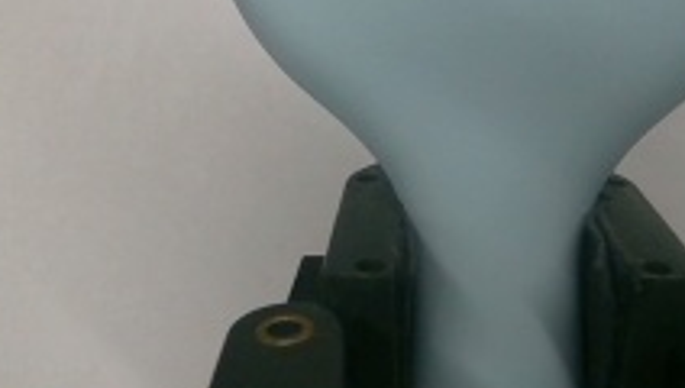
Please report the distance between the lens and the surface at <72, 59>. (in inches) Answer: About 9.5 inches.
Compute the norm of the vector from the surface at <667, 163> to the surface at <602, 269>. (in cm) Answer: Close to 12.7 centimetres.
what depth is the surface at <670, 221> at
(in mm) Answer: Around 173 millimetres.
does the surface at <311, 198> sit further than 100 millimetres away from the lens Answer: Yes
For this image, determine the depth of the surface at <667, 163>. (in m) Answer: The camera is 0.181 metres from the surface at <667, 163>.
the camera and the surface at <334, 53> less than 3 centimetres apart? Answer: No
